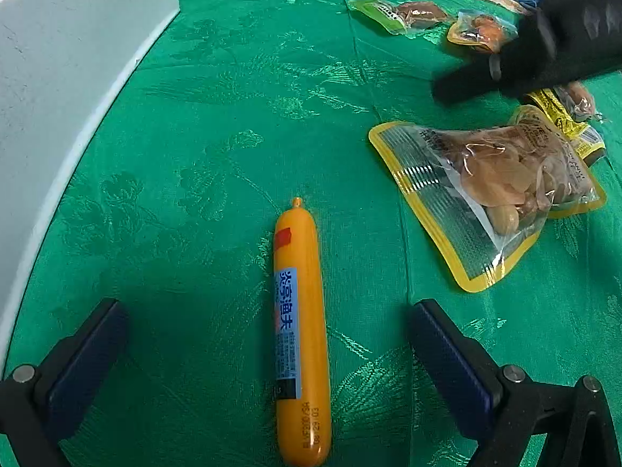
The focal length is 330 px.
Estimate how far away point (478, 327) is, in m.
0.11
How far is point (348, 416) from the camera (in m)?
0.09
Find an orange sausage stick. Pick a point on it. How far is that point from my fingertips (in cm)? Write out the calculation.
Where the fingertips would meet: pixel (266, 294), depth ~ 13.1 cm
Orange sausage stick: pixel (298, 338), depth ~ 9.8 cm
Forward = object depth - fingertip depth = 9.8 - 13.1 = -3.3 cm
Right of the fingertips ~ 1.0 cm
Down from the fingertips ~ 0.6 cm
Distance = sqrt(forward**2 + right**2 + down**2) = sqrt((-3.3)**2 + 1.0**2 + 0.6**2) = 3.5 cm
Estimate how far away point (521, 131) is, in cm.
13.6
